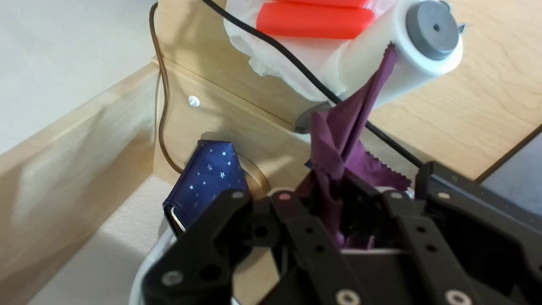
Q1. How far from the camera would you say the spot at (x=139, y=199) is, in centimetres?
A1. 56.6

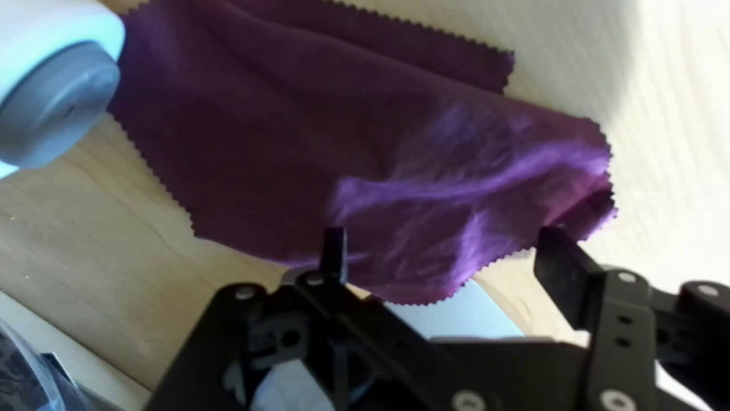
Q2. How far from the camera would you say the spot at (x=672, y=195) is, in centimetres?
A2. 16.9

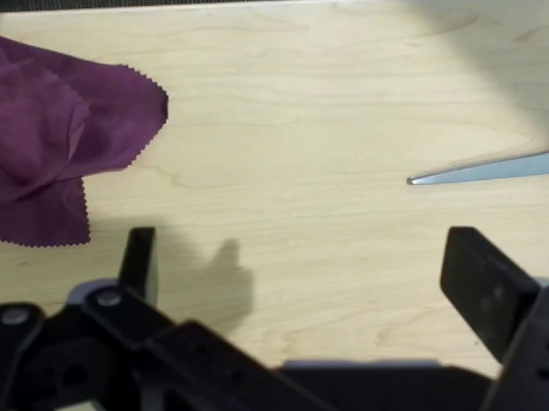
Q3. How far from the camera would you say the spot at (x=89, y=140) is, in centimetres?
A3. 27.5

